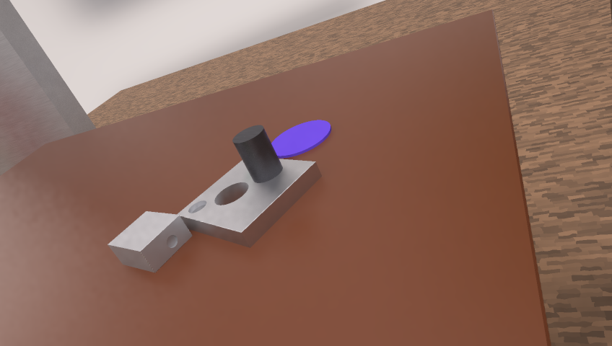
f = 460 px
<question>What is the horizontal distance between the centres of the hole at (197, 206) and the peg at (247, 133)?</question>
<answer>10cm.</answer>
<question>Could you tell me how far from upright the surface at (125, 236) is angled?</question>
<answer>90°.</answer>
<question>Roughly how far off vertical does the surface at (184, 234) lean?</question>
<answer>0°.</answer>
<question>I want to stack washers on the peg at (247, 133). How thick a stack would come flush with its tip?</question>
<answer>6cm.</answer>
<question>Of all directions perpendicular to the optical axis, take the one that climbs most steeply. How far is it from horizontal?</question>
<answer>63°.</answer>
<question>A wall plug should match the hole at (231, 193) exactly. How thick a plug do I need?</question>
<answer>5cm.</answer>
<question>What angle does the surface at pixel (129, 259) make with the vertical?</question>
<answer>0°.</answer>
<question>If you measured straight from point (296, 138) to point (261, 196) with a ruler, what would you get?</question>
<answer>18cm.</answer>
